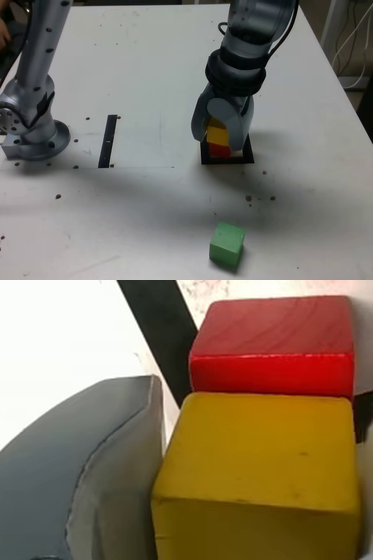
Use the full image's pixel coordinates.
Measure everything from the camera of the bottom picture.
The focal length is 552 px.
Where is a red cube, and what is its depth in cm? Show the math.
Pixel: (275, 344)
Edge pixels: (192, 346), (353, 346)
Size in pixels = 353 − 192 = 161 px
Physical size ≈ 4.0 cm
Distance = focal length × physical size / size in pixels = 552 × 4.0 / 161 = 13.7 cm
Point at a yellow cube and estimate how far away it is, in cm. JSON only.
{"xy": [259, 495], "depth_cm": 10.5}
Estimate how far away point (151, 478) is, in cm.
11.2
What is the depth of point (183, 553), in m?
0.113
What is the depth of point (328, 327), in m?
0.141
